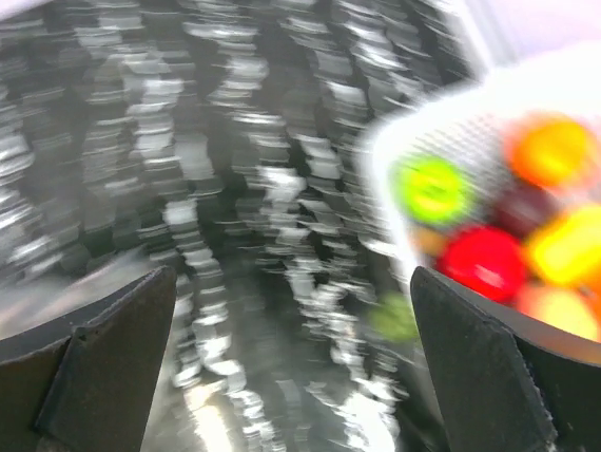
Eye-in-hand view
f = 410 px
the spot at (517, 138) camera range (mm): 421
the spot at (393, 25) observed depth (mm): 501
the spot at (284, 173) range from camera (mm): 487
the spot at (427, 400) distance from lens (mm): 439
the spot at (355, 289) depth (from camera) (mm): 461
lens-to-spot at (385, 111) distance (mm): 487
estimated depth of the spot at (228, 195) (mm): 489
